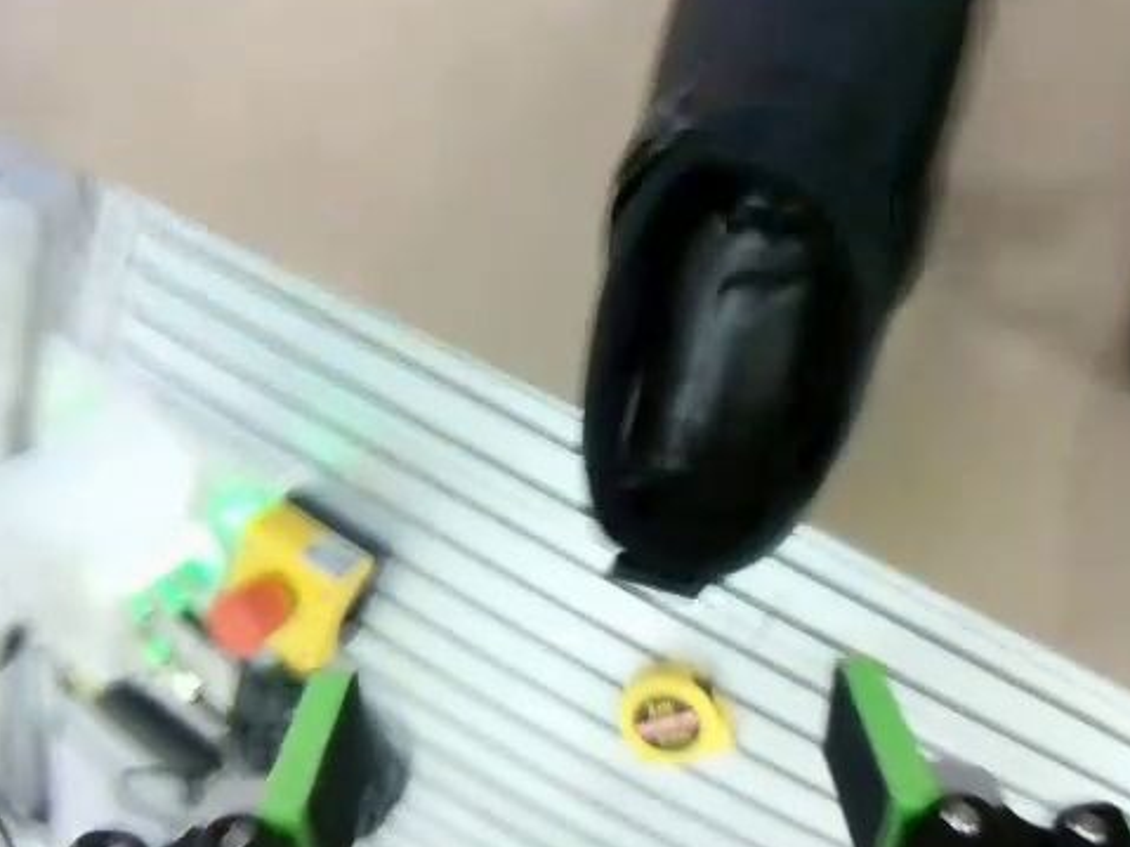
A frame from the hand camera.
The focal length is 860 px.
Suppose the lens is sharp at the distance of the glossy black leather dress shoe at pixel x=777, y=168. Is the yellow tape measure at pixel x=675, y=723 blurry from being behind the focus or in front of the focus?
behind the focus
If the red button at pixel x=251, y=609 were pushed toward the left edge of the photo, would it get horizontally farther from the glossy black leather dress shoe at pixel x=777, y=168?
yes
Sorting detections by x descending, would the red button at pixel x=251, y=609 come before or after an object sitting exactly at the image centre?
after
To drop the glossy black leather dress shoe at pixel x=777, y=168 out of the shot soonest, which way should the camera pan, right or left?
left
